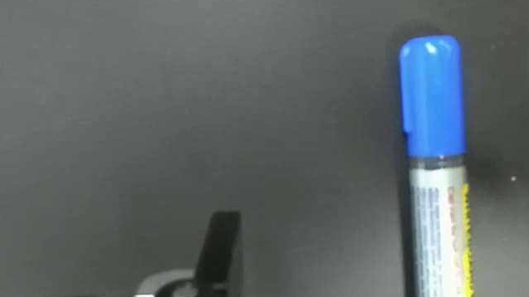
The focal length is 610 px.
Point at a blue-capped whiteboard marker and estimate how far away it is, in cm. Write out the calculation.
Position in the image: (429, 55)
Edges: (411, 203), (468, 199)
Apparent size = √((468 − 411)² + (203 − 199)²) = 57 px
Actual size ≈ 1.7 cm
Depth = focal length × actual size / apparent size = 610 × 1.7 / 57 = 18.2 cm
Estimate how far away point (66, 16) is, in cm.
19.3
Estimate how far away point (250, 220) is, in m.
0.202
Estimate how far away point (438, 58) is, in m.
0.182
